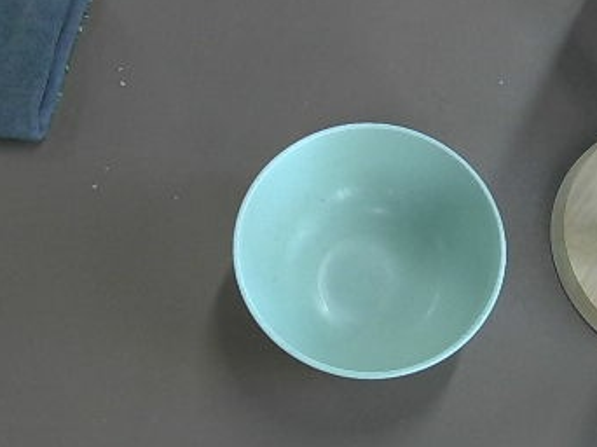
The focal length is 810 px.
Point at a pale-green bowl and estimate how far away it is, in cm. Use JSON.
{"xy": [369, 227], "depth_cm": 44.4}
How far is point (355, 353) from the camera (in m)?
0.415
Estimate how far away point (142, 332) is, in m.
0.437
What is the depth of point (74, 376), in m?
0.429
